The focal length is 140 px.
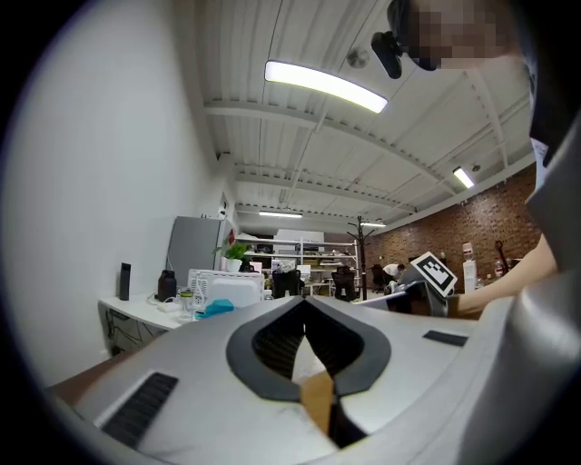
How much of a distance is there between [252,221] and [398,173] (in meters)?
4.01

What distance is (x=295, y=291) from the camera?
226.5 cm

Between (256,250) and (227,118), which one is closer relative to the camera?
(227,118)

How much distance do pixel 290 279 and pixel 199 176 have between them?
2.05 metres

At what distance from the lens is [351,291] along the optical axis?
2583 mm

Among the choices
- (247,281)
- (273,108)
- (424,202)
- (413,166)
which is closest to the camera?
(247,281)

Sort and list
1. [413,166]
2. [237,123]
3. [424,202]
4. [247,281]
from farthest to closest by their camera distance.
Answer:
1. [424,202]
2. [413,166]
3. [237,123]
4. [247,281]

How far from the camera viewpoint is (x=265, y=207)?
13.007 feet

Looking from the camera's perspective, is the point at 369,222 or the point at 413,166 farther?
the point at 369,222

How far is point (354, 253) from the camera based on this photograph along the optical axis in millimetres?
4444

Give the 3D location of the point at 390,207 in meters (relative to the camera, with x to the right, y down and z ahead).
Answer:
(2.527, -0.589, 3.442)

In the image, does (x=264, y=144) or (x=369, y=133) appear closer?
(x=369, y=133)

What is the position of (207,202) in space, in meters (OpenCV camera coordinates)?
(-1.291, -0.353, 1.664)

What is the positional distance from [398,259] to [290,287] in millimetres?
3811

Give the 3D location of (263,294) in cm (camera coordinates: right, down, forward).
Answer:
(-19.6, 35.1, 66.9)

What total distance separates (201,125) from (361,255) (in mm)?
2532

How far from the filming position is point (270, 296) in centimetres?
64.5

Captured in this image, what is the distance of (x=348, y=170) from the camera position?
2.47 m

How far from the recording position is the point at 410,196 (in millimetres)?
3139

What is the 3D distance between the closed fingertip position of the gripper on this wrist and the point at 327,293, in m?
3.93

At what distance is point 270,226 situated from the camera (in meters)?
4.16

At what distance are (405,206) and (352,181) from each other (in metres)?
2.24

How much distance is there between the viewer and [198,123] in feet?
3.59

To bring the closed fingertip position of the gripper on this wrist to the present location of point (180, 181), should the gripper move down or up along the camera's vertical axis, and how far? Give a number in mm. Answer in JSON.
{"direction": "up", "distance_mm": 525}

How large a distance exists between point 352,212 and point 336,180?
1.77 metres

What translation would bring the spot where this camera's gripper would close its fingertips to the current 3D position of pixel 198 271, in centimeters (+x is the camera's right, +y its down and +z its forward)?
(-58.7, 18.8, 54.0)

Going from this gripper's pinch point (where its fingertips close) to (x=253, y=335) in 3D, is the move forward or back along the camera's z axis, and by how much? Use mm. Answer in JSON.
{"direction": "back", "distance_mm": 55}
